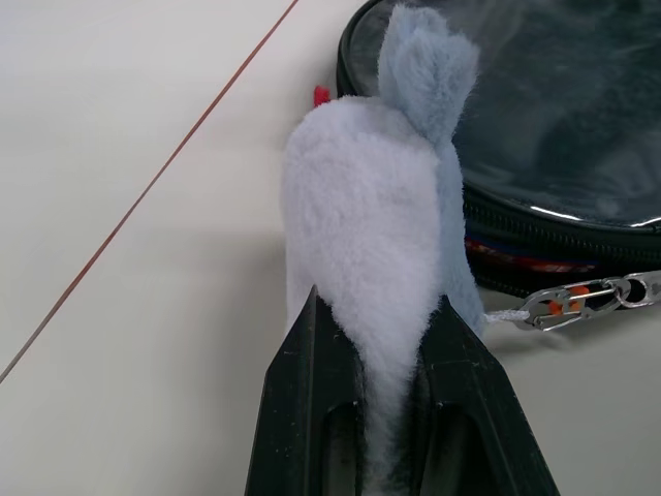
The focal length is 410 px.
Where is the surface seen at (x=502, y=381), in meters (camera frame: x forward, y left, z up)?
(0.061, -0.026, -0.020)

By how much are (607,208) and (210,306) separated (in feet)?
0.452

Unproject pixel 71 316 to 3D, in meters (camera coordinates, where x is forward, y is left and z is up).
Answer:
(0.147, 0.094, -0.024)

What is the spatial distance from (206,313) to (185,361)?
0.017m

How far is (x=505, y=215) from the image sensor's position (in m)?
0.128

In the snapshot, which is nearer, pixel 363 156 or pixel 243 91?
pixel 363 156

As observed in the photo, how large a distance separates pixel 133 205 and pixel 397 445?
0.147 meters

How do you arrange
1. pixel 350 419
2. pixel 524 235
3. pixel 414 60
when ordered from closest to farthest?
pixel 350 419, pixel 414 60, pixel 524 235

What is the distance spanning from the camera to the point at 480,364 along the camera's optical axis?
63mm

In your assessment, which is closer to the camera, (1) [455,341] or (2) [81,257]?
(1) [455,341]

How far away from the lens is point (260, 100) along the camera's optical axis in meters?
0.189

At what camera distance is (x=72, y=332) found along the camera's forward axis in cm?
14.4

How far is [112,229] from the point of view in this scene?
0.536 feet

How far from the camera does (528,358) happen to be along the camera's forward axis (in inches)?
5.01

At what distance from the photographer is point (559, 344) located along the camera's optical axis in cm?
12.8

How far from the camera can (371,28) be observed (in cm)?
19.2

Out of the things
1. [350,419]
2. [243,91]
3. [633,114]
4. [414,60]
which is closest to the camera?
[350,419]

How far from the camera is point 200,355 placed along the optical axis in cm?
13.4

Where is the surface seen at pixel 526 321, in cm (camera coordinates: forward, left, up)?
(13.1, -6.3, -2.3)

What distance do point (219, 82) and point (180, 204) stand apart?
0.071 meters

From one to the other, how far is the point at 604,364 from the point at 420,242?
3.73 inches

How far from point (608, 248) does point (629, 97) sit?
7.1 centimetres

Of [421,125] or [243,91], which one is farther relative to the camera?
[243,91]
